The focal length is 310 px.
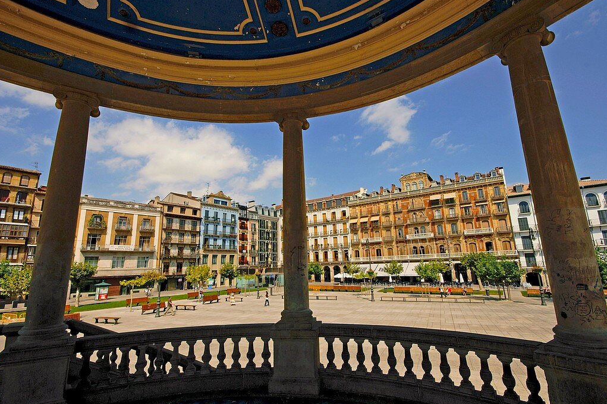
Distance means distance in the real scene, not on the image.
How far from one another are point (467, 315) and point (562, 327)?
2004cm

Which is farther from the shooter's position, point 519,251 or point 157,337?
point 519,251

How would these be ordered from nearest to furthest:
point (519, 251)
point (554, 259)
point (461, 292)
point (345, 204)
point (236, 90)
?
point (554, 259)
point (236, 90)
point (461, 292)
point (519, 251)
point (345, 204)

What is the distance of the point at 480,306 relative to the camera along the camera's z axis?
86.8ft

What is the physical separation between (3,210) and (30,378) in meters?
55.7

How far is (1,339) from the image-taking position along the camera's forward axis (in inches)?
561

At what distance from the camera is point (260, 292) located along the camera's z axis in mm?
47865

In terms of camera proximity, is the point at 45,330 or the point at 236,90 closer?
the point at 45,330

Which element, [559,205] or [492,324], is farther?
[492,324]

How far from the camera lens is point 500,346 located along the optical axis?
4.28 m

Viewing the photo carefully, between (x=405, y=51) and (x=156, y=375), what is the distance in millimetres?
7305

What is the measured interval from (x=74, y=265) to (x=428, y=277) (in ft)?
150

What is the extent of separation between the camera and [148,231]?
172 feet

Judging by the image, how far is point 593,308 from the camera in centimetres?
344

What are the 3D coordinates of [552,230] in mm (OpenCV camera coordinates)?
(3058, 348, 3780)

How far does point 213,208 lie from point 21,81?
6092 cm

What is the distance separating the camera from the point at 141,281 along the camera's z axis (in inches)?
1449

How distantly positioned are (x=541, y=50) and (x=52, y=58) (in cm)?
813

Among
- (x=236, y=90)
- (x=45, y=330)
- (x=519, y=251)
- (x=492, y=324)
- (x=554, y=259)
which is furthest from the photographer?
(x=519, y=251)

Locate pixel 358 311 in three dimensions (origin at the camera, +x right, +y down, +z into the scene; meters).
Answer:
(4.32, 8.63, 24.33)

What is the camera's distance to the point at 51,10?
5.25 metres

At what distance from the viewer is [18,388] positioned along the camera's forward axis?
4.39 metres

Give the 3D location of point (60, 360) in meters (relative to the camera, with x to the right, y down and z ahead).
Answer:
(-3.69, 2.42, 4.68)
